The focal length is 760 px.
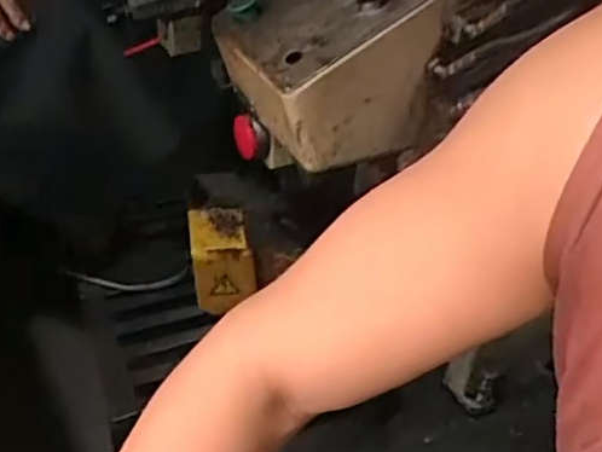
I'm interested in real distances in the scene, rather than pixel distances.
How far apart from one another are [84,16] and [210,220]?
386mm

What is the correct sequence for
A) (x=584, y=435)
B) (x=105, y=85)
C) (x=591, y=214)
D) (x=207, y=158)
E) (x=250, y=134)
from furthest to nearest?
(x=207, y=158) > (x=105, y=85) > (x=250, y=134) > (x=584, y=435) > (x=591, y=214)

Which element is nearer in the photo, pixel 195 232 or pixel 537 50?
pixel 537 50

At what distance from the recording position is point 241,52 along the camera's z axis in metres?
0.947

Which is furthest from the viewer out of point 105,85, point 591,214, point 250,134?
point 105,85

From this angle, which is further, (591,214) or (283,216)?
(283,216)

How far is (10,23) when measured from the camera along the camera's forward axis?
39.05 inches

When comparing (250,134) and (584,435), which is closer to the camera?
(584,435)

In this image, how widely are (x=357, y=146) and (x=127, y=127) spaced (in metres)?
0.512

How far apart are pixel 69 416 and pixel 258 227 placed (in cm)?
45.1

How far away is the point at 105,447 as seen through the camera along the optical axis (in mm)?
1222

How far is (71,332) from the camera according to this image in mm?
1261

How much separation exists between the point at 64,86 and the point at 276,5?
407 millimetres

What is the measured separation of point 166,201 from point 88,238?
166 mm

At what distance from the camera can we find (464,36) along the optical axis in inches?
36.13

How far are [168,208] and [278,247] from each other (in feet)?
0.877

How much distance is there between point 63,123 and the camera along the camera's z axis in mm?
1246

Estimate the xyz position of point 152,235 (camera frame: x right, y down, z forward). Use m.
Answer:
(-0.296, 0.018, 1.487)

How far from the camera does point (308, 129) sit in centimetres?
90.6

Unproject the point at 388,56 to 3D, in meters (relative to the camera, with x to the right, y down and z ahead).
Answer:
(0.100, -0.197, 0.906)

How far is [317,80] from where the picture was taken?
0.883 m

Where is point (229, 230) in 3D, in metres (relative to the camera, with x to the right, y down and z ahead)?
(-0.121, 0.007, 1.259)

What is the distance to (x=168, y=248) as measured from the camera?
1511 mm
